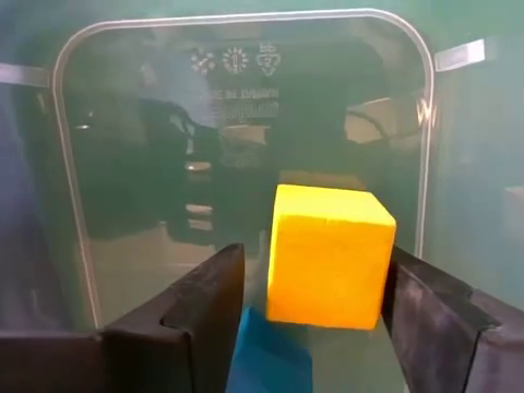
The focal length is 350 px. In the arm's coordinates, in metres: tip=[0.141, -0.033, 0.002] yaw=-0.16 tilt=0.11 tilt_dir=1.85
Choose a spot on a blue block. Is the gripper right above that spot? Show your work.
Blue block: at (272, 361)
Where the gripper would land: (313, 261)
Error right in the picture ≈ -0.013 m
Error up in the picture ≈ -0.034 m
Picture right, in the arm's axes = (cos(yaw), sin(yaw)) = (cos(-0.16), sin(-0.16)) = (0.987, -0.159)
Picture up, in the arm's axes = (-sin(yaw), cos(yaw)) = (0.159, 0.987)
Move = error right · picture right + error up · picture up = -0.013 · (0.987, -0.159) + (-0.034) · (0.159, 0.987) = (-0.018, -0.031) m
Target = tip + move = (0.141, -0.033) + (-0.018, -0.031) = (0.123, -0.064) m
Length of the move = √((-0.018)² + (-0.031)²) = 0.036 m
Lined up (within 0.02 m)? 0.036 ≥ 0.02, so no
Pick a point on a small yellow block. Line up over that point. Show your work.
Small yellow block: at (333, 233)
Where the gripper would land: (313, 261)
Error right in the picture ≈ 0.004 m
Error up in the picture ≈ 0.015 m
Picture right, in the arm's axes = (cos(yaw), sin(yaw)) = (cos(-0.16), sin(-0.16)) = (0.987, -0.159)
Picture up, in the arm's axes = (-sin(yaw), cos(yaw)) = (0.159, 0.987)
Move = error right · picture right + error up · picture up = 0.004 · (0.987, -0.159) + 0.015 · (0.159, 0.987) = (0.006, 0.014) m
Target = tip + move = (0.141, -0.033) + (0.006, 0.014) = (0.147, -0.019) m
Length of the move = √(0.006² + 0.014²) = 0.015 m
Lined up already (within 0.02 m)? 0.015 < 0.02, so yes
